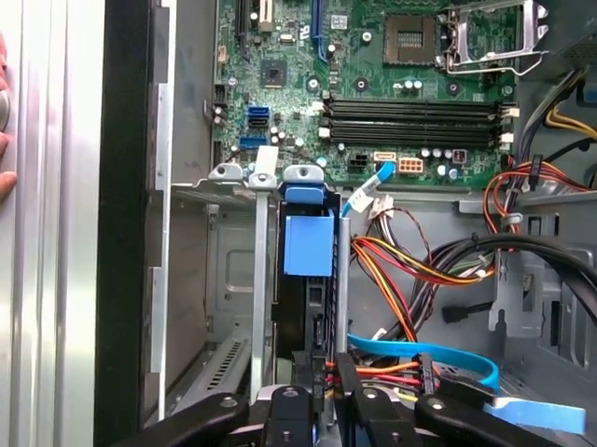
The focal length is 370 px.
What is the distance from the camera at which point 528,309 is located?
0.25 m

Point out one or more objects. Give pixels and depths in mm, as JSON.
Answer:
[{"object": "motherboard", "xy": [373, 84], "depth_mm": 297}]

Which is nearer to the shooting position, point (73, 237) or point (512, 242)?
point (512, 242)

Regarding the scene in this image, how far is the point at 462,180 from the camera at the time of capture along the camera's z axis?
297 mm

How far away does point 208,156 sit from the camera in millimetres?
294

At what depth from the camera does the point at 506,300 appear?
0.26 meters

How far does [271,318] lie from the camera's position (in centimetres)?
16.5

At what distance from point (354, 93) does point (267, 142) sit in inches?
3.19

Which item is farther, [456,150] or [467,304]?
[467,304]

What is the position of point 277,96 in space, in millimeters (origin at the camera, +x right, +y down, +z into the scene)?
(-17, -107, 298)

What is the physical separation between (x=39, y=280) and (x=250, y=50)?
0.27 m

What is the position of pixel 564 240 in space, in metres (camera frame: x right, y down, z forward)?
(0.171, 0.008, 0.234)

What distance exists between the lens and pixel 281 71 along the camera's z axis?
29.7 centimetres

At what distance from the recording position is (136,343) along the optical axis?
14.7 cm

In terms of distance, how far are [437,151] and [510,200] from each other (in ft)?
0.22

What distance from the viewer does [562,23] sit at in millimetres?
253

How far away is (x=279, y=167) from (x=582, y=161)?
0.25 m

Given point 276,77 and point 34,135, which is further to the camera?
point 34,135
